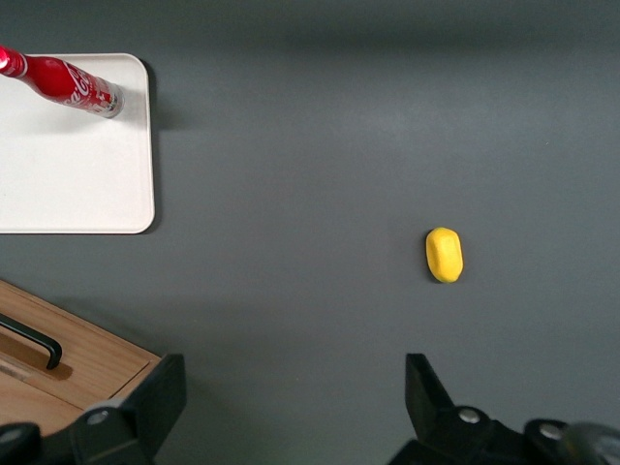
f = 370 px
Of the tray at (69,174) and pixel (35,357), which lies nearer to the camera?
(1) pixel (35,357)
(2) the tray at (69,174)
(1)
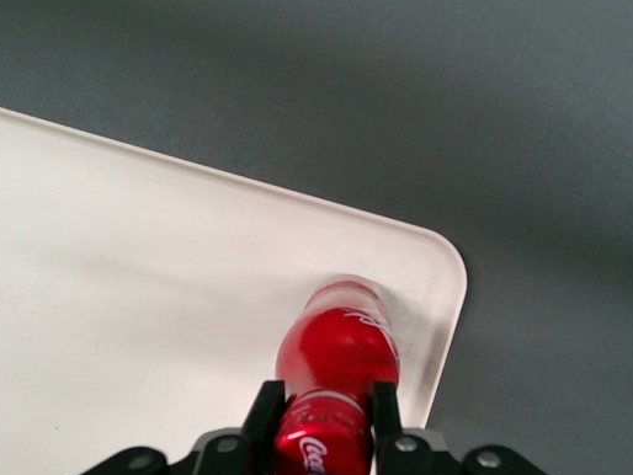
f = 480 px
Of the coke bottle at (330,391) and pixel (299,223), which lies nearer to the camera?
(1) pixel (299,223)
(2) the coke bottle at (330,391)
(2)
